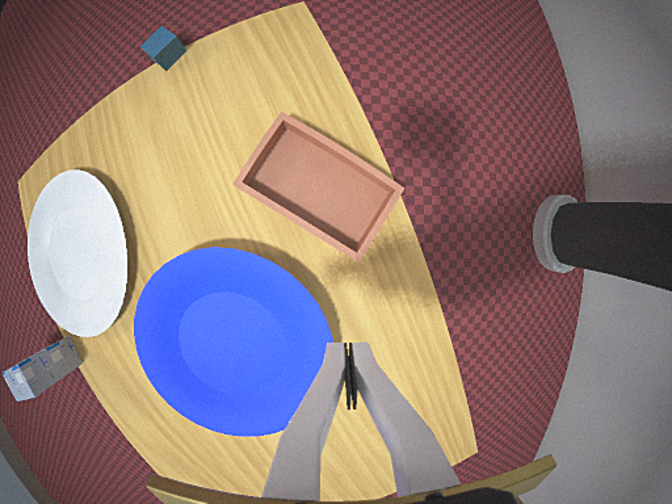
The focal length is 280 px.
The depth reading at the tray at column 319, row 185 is 228 mm.
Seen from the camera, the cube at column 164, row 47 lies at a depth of 174 mm.
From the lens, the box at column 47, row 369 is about 164 mm away.
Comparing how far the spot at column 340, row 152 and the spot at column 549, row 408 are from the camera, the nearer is the spot at column 340, row 152.
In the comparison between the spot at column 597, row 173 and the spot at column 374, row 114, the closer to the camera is the spot at column 374, row 114.
